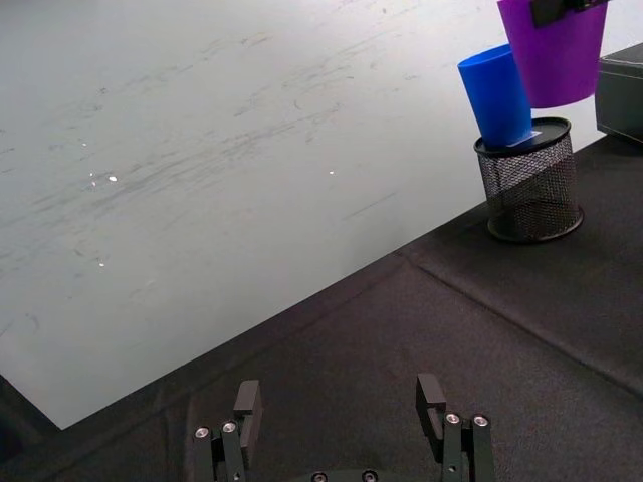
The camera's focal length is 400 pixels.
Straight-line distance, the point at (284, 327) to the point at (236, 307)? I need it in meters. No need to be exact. Around 0.32 meters.
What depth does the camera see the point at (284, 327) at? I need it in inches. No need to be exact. The depth is 16 inches.
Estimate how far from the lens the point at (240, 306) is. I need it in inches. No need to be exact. Maybe 28 inches.
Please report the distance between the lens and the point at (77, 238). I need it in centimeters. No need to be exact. Close to 60 centimeters.
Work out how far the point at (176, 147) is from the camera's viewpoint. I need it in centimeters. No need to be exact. 60 centimeters, roughly.
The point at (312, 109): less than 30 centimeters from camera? Nope
